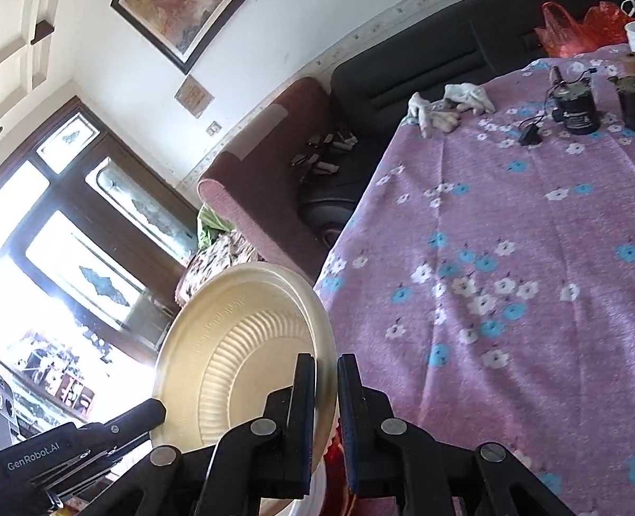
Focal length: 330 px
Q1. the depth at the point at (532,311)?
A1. 22.3 cm from the camera.

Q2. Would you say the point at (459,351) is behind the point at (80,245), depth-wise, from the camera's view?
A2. Nope

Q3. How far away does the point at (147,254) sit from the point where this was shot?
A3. The depth is 286.5 cm.

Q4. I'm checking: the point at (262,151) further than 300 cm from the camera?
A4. Nope

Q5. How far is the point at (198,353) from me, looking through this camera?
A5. 20.6 cm.

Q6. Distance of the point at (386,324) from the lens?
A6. Maybe 33.0 cm.

